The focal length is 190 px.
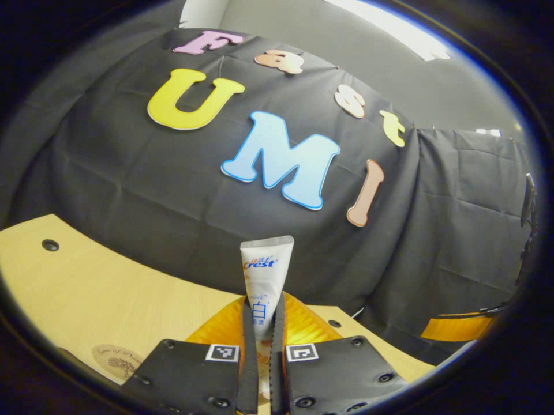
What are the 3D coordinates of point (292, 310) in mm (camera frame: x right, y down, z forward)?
(11, 74, 100)

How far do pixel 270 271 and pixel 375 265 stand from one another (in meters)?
1.12

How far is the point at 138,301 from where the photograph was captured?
0.913ft

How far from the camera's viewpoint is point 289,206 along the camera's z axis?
75.9 cm

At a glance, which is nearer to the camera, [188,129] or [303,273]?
[188,129]

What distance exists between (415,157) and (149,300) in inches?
66.46

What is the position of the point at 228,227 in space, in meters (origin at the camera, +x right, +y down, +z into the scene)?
(-0.183, 0.085, 0.675)

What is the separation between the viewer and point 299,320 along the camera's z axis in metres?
0.09

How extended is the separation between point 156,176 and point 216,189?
241 mm

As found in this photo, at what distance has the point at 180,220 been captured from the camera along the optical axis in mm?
605

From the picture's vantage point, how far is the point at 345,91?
0.86 m

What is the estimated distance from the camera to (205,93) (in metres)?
0.60

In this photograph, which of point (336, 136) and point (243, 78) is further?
point (336, 136)

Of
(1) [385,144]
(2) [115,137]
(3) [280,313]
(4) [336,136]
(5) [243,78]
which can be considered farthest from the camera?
(1) [385,144]

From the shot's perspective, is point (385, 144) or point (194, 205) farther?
point (385, 144)

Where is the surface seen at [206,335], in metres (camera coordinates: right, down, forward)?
(-0.035, 0.075, 0.068)

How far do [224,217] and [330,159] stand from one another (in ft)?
1.83

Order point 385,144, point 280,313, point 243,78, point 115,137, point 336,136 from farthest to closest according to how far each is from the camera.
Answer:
1. point 385,144
2. point 336,136
3. point 243,78
4. point 115,137
5. point 280,313

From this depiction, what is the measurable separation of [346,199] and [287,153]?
384 millimetres

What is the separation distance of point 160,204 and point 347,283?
1024 millimetres

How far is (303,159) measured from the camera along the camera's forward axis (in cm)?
77.1

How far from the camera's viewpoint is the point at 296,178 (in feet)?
2.51

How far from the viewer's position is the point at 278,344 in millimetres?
65
